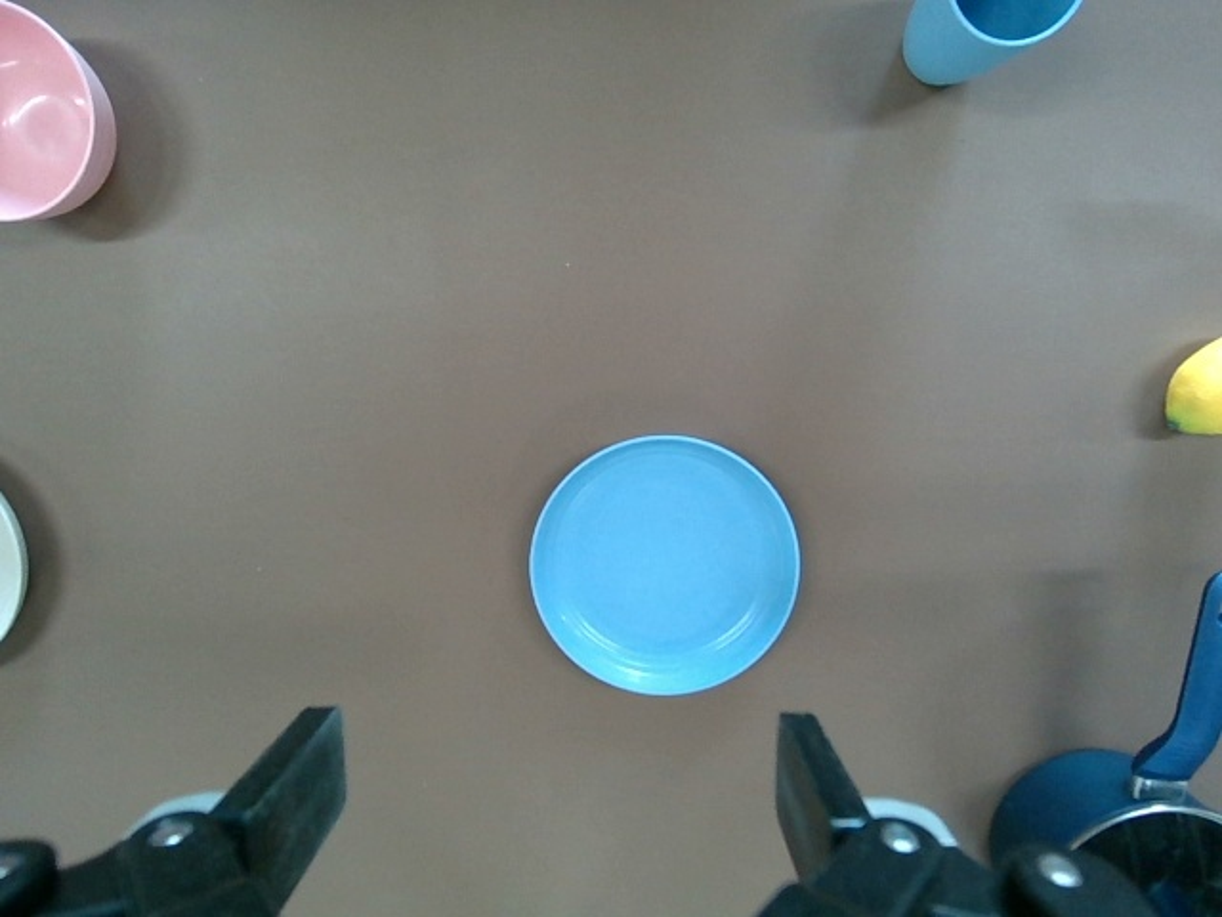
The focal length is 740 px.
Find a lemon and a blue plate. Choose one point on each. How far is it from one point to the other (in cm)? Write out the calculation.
Lemon: at (1194, 390), depth ≈ 51.0 cm
Blue plate: at (663, 549), depth ≈ 56.3 cm
Difference across the image ≈ 38.5 cm
Depth difference = 56.3 - 51.0 = 5.3 cm
Total distance = sqrt(difference across the image^2 + depth difference^2) = sqrt(38.5^2 + 5.3^2) = 38.9 cm
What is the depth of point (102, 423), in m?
0.561
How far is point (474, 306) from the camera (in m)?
0.542
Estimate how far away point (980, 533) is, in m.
0.560
